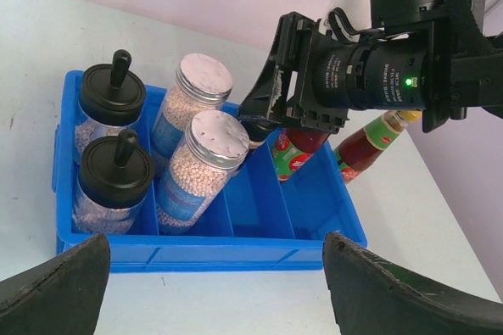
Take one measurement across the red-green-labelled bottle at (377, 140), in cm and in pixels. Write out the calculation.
Actual span ≈ 3.9 cm
Endpoints: (366, 126), (384, 149)
Span in pixels = √((384 - 366)² + (149 - 126)²) = 29 px
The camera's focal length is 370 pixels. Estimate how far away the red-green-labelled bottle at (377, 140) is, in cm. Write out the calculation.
Depth = focal length · actual span / span in pixels = 370 · 3.9 / 29 = 49.8 cm
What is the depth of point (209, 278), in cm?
42.0
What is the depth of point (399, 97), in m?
0.28
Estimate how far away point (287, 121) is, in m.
0.38
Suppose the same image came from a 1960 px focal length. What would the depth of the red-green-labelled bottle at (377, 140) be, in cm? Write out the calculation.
Depth = focal length · actual span / span in pixels = 1960 · 3.9 / 29 = 263.6 cm
